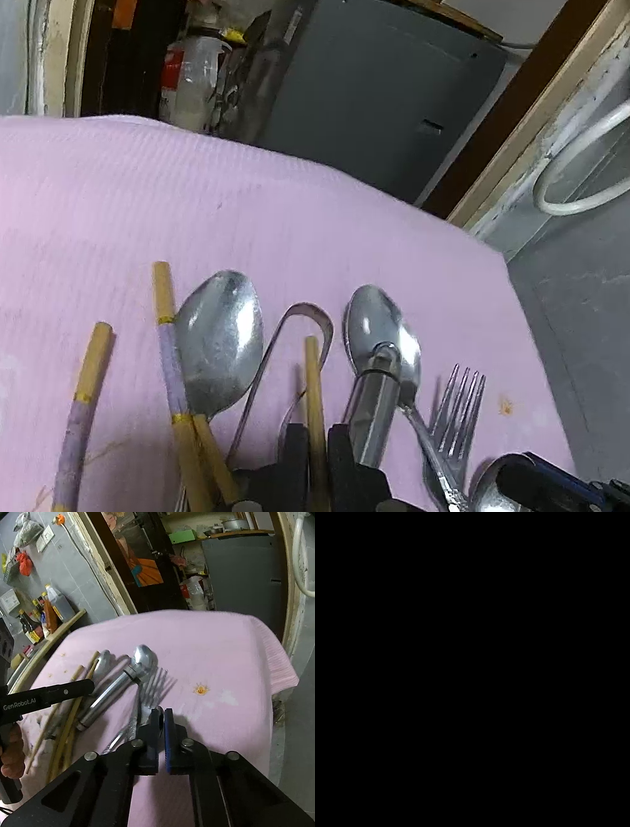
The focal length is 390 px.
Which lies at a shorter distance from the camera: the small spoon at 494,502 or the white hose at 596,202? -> The small spoon
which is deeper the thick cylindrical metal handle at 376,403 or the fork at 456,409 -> The fork
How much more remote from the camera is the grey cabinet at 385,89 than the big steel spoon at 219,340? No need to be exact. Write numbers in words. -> Seventy-one centimetres
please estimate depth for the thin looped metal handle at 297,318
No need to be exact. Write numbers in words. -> Seventeen centimetres
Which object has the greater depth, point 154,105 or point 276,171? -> Point 154,105
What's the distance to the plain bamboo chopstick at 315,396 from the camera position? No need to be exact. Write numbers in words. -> Fourteen centimetres
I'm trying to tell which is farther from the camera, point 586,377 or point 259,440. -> Point 586,377
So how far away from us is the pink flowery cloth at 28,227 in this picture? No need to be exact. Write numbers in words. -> Fourteen centimetres
